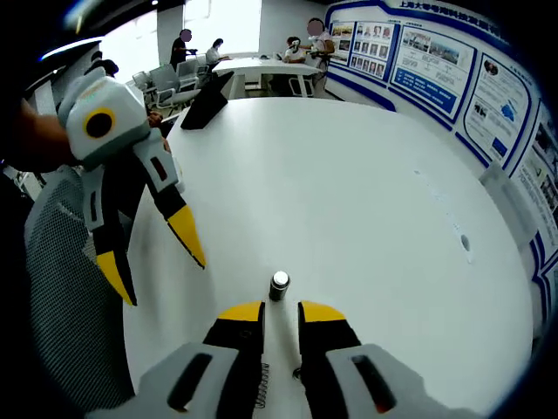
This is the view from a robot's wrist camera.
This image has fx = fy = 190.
distance from the point at (341, 121) to the point at (392, 243)?
A) 26.4 cm
B) 60.9 cm
C) 40.1 cm
D) 92.3 cm
C
farther from camera: the point at (341, 121) than the point at (392, 243)?
A) No
B) Yes
B
The point at (323, 314) is it farther from camera than the point at (193, 278)?
A) No
B) Yes
A
Straight-line distance, the point at (193, 278) to the point at (391, 153)?
A) 23.9 cm
B) 49.1 cm
C) 5.7 cm
D) 11.7 cm
B
In this picture, how far from the camera is the point at (170, 220)?
A) 12.0 cm
B) 20.8 cm
A
The point at (207, 70) is how far from the camera?
A) 1205.6 cm
B) 564.9 cm
C) 264.7 cm
D) 124.0 cm
C
What's the depth to the point at (391, 153)?
A) 39.4 cm
B) 79.1 cm
C) 19.6 cm
A
